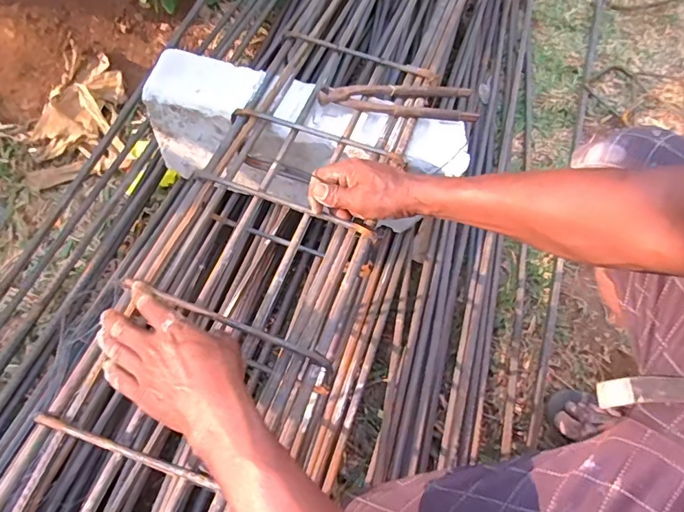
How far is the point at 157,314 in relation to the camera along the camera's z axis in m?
0.416

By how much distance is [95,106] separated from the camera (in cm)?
103.4

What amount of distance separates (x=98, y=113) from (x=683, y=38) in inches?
57.70

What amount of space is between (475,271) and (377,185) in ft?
1.286

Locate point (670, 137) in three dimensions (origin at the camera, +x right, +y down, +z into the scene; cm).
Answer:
(32.4, -11.7, 47.3)

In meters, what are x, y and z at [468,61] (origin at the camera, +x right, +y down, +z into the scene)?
(0.299, -0.462, 1.126)

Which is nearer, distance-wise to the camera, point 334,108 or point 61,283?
point 334,108

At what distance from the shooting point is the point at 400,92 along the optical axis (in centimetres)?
67.0

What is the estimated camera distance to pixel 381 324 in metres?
0.752

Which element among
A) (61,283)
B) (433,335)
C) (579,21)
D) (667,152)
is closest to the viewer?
(667,152)

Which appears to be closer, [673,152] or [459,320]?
[673,152]

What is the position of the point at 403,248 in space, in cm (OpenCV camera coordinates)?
(10.6, -1.3, 81.9)

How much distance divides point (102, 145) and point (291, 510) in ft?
3.139

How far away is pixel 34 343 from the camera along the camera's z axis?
0.826m

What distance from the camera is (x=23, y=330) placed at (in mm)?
842

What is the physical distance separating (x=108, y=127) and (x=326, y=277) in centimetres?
77.1

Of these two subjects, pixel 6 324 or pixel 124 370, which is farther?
pixel 6 324

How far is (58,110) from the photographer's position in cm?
99.9

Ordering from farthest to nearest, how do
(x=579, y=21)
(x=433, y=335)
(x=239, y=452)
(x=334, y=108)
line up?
(x=579, y=21)
(x=433, y=335)
(x=334, y=108)
(x=239, y=452)

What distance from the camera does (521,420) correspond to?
2.473 ft

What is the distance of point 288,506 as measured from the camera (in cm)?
31.1

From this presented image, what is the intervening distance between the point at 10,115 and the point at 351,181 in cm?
94.4

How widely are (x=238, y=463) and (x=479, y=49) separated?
3.686ft
